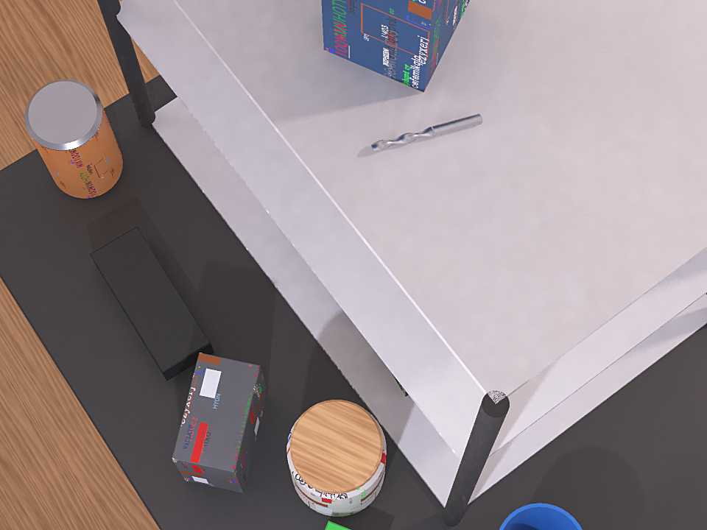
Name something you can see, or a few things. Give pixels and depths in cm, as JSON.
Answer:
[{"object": "jar", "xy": [336, 457], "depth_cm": 116.5}]

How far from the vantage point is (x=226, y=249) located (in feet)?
4.401

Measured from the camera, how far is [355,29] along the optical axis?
88.0 cm

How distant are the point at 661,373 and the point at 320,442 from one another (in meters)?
0.329

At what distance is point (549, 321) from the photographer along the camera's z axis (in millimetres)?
871

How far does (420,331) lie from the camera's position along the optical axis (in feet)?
3.575

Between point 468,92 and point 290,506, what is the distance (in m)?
0.487

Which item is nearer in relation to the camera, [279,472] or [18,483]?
[279,472]

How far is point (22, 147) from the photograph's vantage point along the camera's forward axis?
2.367 metres

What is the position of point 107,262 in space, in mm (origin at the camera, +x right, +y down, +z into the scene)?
(-217, -2, 1303)

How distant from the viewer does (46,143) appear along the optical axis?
1.244 meters

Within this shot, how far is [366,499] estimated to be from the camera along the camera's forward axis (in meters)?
1.224

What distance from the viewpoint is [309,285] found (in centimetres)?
132.3

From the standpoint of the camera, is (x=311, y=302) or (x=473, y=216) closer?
(x=473, y=216)

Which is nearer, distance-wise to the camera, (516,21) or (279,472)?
(516,21)

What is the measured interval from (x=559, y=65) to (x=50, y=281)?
23.21 inches

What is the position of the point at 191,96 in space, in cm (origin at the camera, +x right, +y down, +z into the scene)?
(-12.5, -13.1, 115.0)

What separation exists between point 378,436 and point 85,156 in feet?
1.155
